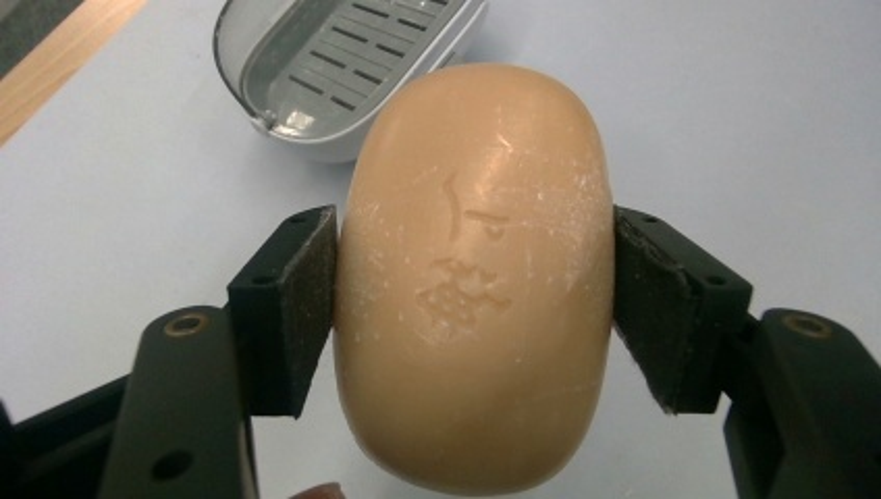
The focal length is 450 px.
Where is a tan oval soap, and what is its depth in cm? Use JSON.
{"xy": [474, 265], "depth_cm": 7.7}
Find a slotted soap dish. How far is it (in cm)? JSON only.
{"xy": [316, 57], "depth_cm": 21.2}
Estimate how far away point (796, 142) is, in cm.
21.6
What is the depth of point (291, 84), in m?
0.204
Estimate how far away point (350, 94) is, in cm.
19.3
